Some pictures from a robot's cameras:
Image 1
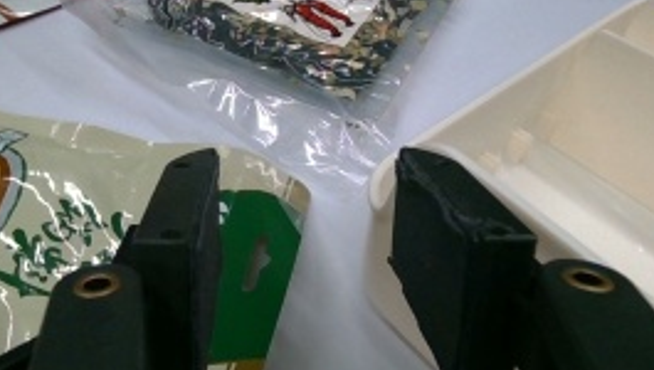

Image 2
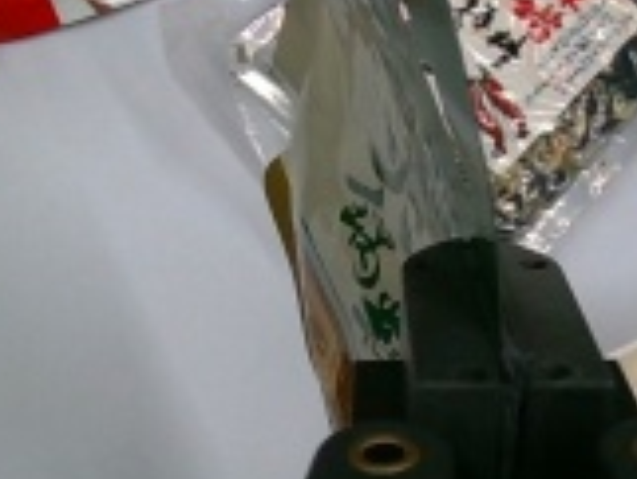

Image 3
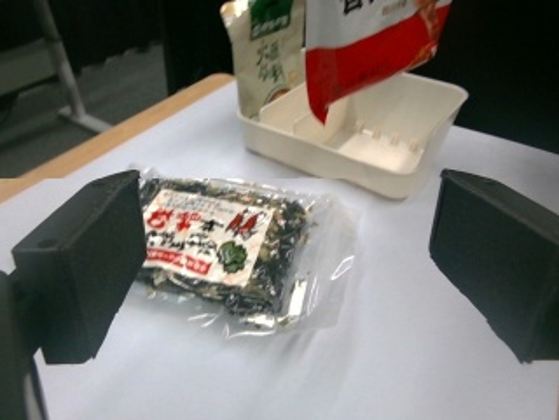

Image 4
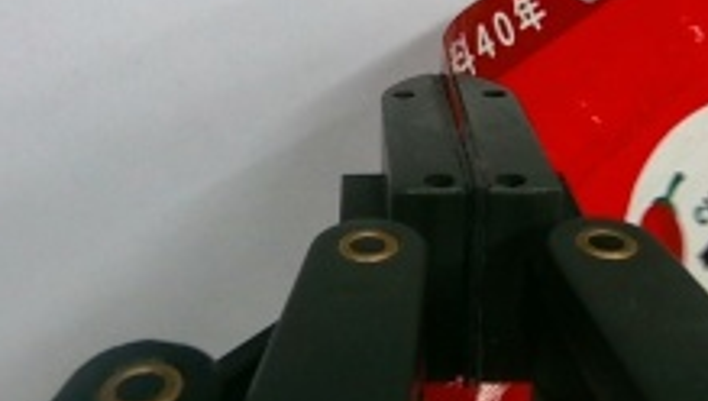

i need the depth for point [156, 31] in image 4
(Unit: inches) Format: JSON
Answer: {"result_in": 5.3}
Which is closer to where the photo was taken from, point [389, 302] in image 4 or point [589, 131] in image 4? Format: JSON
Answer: {"result": "point [389, 302] in image 4"}
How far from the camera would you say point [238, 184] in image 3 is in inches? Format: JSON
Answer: {"result_in": 16.5}
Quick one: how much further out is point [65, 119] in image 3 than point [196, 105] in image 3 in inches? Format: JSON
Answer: {"result_in": 49.5}
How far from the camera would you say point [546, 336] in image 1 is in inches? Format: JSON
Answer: {"result_in": 2.7}
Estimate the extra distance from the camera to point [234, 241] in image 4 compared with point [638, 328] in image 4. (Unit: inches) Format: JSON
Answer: {"result_in": 2.3}
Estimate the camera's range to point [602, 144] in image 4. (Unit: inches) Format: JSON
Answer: {"result_in": 5.0}
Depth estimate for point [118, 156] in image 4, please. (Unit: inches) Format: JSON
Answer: {"result_in": 4.9}
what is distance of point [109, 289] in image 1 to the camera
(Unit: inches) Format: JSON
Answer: {"result_in": 2.6}
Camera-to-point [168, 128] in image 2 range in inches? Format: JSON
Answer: {"result_in": 15.0}
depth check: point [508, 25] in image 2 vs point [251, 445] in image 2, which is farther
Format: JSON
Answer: {"result": "point [508, 25] in image 2"}
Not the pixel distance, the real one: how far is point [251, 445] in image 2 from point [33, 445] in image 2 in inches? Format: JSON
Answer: {"result_in": 3.2}
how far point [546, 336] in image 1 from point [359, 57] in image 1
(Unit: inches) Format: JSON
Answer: {"result_in": 9.1}
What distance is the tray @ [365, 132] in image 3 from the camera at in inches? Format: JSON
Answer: {"result_in": 20.3}
